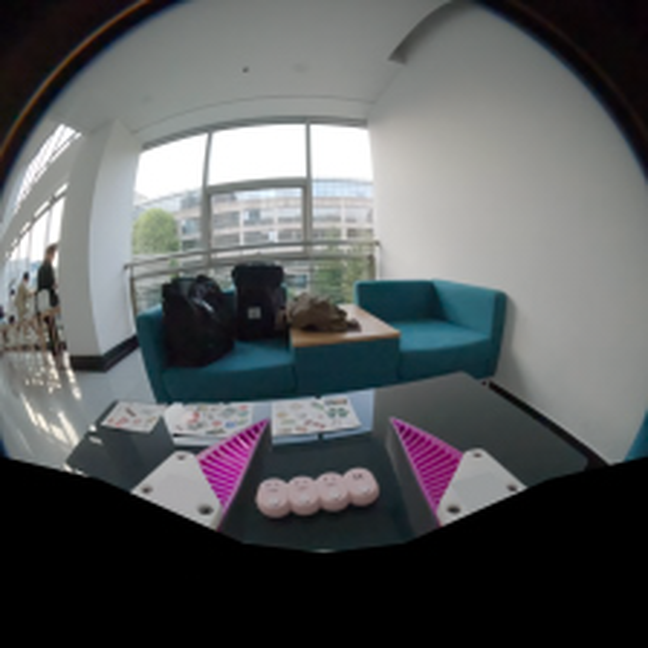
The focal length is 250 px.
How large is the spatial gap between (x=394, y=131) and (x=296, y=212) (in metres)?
1.551

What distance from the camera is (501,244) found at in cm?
109.8

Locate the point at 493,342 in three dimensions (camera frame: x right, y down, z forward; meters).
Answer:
(0.923, 0.107, 1.160)

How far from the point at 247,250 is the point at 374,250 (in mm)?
1549

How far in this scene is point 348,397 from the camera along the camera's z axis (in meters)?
0.685

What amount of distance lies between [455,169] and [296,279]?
214.0 cm

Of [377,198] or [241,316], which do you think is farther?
[377,198]

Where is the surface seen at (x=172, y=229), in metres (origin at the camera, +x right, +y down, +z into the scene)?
(-1.966, -1.202, 2.670)

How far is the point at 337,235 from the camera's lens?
117.76 inches

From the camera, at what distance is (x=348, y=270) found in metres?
3.047

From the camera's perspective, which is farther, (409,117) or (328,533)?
(409,117)

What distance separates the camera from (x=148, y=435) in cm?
47.1

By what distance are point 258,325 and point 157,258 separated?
234.3cm

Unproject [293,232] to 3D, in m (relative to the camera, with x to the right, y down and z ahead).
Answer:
(-0.378, -1.106, 2.955)

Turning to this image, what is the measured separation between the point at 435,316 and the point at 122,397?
2481 mm

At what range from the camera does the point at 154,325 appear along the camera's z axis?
2.967ft

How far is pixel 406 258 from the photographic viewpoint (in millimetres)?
2273

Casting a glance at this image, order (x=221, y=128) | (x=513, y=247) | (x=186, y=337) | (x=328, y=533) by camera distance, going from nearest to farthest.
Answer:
1. (x=328, y=533)
2. (x=186, y=337)
3. (x=513, y=247)
4. (x=221, y=128)

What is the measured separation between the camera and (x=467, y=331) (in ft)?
4.312

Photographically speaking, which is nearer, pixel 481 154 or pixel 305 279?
pixel 481 154

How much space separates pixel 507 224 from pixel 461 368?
0.830m

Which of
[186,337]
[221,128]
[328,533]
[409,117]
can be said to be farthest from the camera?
[221,128]

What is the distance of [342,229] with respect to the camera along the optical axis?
298.5 cm
